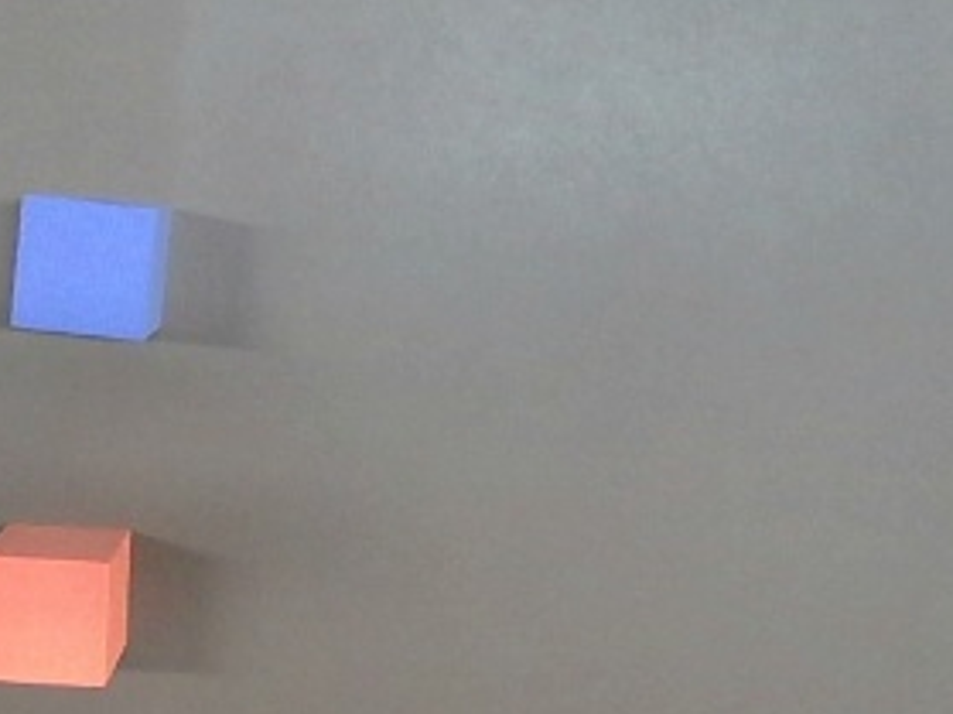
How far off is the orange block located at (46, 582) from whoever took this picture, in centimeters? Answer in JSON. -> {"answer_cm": 61.5}
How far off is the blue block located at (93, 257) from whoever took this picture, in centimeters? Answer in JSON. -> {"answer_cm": 59.6}
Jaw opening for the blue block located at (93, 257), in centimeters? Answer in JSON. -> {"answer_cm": 6.6}
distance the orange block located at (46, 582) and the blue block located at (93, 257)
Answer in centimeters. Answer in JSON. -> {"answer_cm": 15.4}
